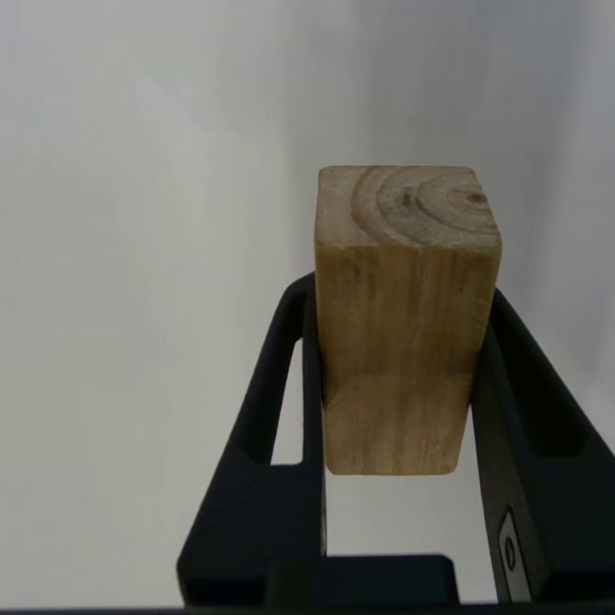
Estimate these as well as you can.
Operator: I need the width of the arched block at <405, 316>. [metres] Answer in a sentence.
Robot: The span of the arched block at <405, 316> from edge to edge is 0.029m.
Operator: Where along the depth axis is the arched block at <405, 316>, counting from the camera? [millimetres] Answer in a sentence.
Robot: The estimated depth of the arched block at <405, 316> from the camera is 94mm.
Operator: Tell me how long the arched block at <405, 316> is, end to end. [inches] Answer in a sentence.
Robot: The length of the arched block at <405, 316> is about 2.5in.
